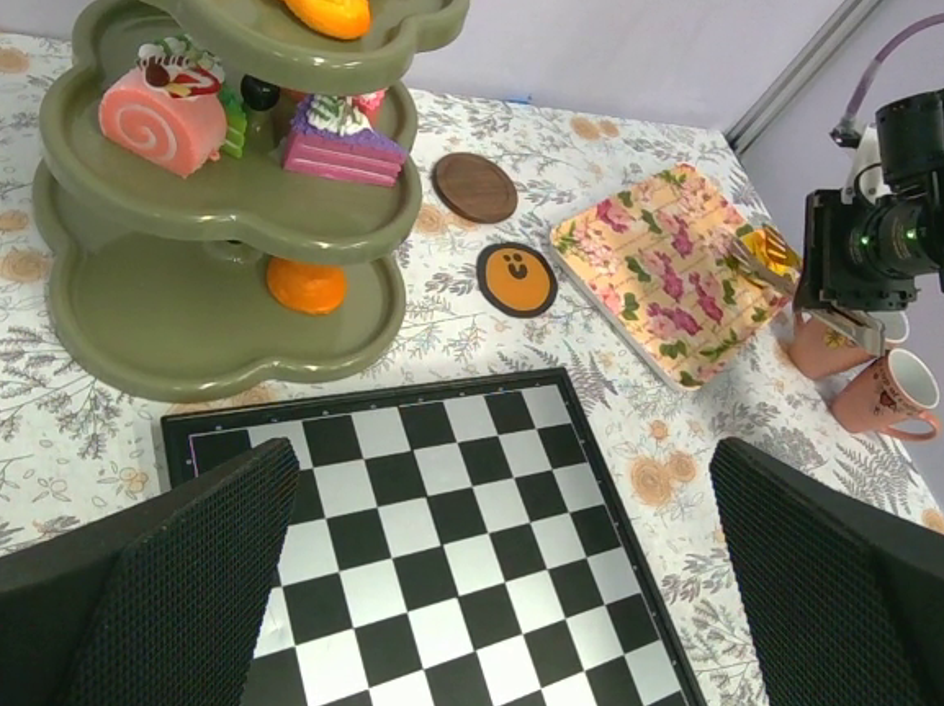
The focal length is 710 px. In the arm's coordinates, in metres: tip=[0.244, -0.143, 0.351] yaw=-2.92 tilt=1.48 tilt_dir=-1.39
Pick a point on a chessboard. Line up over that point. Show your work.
Chessboard: pixel (468, 623)
Spot straight below the gripper: (266, 691)
Offset right in the image ≈ 0.115 m
Offset up in the image ≈ 0.047 m
Image right, in the arm's axes = (cos(yaw), sin(yaw)) = (cos(-2.92), sin(-2.92)) = (-0.976, -0.220)
Image up, in the arm's axes = (-sin(yaw), cos(yaw)) = (0.220, -0.976)
Move = offset right × image right + offset up × image up = 0.115 × (-0.976, -0.220) + 0.047 × (0.220, -0.976) = (-0.102, -0.071) m
Goal = tip + move = (0.244, -0.143) + (-0.102, -0.071) = (0.142, -0.214) m
Length of the move = √((-0.102)² + (-0.071)²) = 0.124 m
Lined up before moving (within 0.02 m)? 0.124 ≥ 0.02, so no
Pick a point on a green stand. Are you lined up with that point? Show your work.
Green stand: pixel (174, 326)
Spot straight below the gripper: (266, 691)
Offset right in the image ≈ -0.108 m
Offset up in the image ≈ 0.224 m
Image right, in the arm's axes = (cos(yaw), sin(yaw)) = (cos(-2.92), sin(-2.92)) = (-0.976, -0.220)
Image up, in the arm's axes = (-sin(yaw), cos(yaw)) = (0.220, -0.976)
Move = offset right × image right + offset up × image up = -0.108 × (-0.976, -0.220) + 0.224 × (0.220, -0.976) = (0.155, -0.195) m
Goal = tip + move = (0.244, -0.143) + (0.155, -0.195) = (0.399, -0.338) m
Length of the move = √(0.155² + (-0.195)²) = 0.249 m
Lined up (within 0.02 m)? 0.249 ≥ 0.02, so no
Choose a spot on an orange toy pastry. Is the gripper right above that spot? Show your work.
Orange toy pastry: pixel (303, 285)
Spot straight below the gripper: (266, 691)
Offset right in the image ≈ -0.031 m, ignoring height (the point only appears right of the landing spot because of the viewpoint)
Offset up in the image ≈ 0.271 m
Image right, in the arm's axes = (cos(yaw), sin(yaw)) = (cos(-2.92), sin(-2.92)) = (-0.976, -0.220)
Image up, in the arm's axes = (-sin(yaw), cos(yaw)) = (0.220, -0.976)
Move = offset right × image right + offset up × image up = -0.031 × (-0.976, -0.220) + 0.271 × (0.220, -0.976) = (0.090, -0.258) m
Goal = tip + move = (0.244, -0.143) + (0.090, -0.258) = (0.334, -0.401) m
Length of the move = √(0.090² + (-0.258)²) = 0.273 m
Lined up (within 0.02 m)? 0.273 ≥ 0.02, so no
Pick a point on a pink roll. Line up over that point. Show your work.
Pink roll: pixel (169, 128)
Spot straight below the gripper: (266, 691)
Offset right in the image ≈ -0.125 m
Offset up in the image ≈ 0.246 m
Image right, in the arm's axes = (cos(yaw), sin(yaw)) = (cos(-2.92), sin(-2.92)) = (-0.976, -0.220)
Image up, in the arm's axes = (-sin(yaw), cos(yaw)) = (0.220, -0.976)
Move = offset right × image right + offset up × image up = -0.125 × (-0.976, -0.220) + 0.246 × (0.220, -0.976) = (0.176, -0.213) m
Goal = tip + move = (0.244, -0.143) + (0.176, -0.213) = (0.420, -0.356) m
Length of the move = √(0.176² + (-0.213)²) = 0.276 m
Lined up before moving (within 0.02 m)? 0.276 ≥ 0.02, so no
